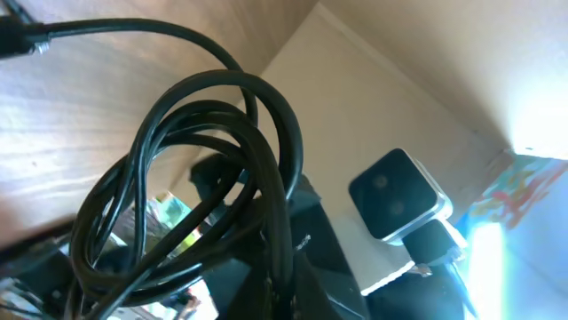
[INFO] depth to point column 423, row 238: 15.0 centimetres
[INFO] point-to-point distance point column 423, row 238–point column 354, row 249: 4.0 centimetres
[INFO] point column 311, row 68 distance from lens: 89.7 centimetres
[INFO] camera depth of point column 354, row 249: 17.3 centimetres
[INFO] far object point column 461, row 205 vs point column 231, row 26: point column 461, row 205
